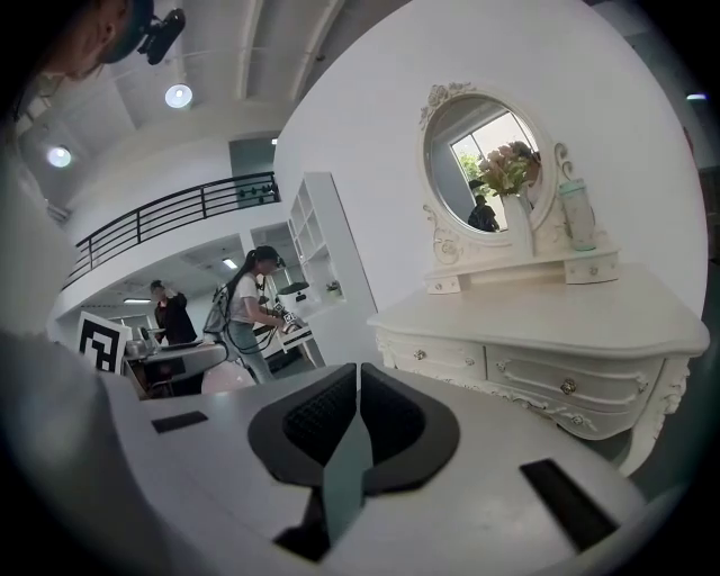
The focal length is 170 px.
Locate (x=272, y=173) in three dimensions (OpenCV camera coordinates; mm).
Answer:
(-1998, -2511, 3204)

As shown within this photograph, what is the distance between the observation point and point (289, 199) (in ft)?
8.54

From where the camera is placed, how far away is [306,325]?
48.35 inches

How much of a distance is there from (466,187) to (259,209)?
3583 mm

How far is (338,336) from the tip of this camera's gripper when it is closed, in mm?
1255

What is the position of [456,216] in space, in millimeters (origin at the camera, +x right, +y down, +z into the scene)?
(415, -298, 659)

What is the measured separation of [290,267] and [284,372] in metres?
2.23

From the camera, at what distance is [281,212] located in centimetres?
314.0

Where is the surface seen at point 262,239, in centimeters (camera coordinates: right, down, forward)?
(-215.2, -99.9, 335.9)

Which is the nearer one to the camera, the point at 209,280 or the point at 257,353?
the point at 257,353

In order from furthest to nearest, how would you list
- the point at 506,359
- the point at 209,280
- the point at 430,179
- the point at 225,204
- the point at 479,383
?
the point at 209,280, the point at 225,204, the point at 430,179, the point at 479,383, the point at 506,359

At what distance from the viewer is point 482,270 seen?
21.16 inches

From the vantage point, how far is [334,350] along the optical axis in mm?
1275

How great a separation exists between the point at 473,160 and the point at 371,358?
1523mm

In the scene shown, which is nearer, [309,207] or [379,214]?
[379,214]

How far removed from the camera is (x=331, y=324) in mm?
1273

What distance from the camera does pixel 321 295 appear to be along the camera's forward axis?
1938mm

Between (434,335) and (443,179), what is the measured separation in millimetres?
661

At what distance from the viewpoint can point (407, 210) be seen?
2.877ft

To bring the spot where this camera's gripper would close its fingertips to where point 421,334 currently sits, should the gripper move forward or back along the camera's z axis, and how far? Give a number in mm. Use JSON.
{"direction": "forward", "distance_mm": 378}

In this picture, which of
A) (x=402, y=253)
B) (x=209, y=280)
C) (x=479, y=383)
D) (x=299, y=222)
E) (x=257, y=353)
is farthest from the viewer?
(x=209, y=280)

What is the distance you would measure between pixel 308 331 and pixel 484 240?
1.21 m

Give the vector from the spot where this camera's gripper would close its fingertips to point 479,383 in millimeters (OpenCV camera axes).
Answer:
(330, 215, 264)

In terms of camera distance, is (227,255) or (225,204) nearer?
(225,204)

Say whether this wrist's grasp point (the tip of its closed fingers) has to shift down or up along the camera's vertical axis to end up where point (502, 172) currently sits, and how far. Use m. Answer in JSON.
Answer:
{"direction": "up", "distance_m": 0.377}

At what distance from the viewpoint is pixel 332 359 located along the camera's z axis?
1.26m

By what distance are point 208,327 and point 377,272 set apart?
1.44 m
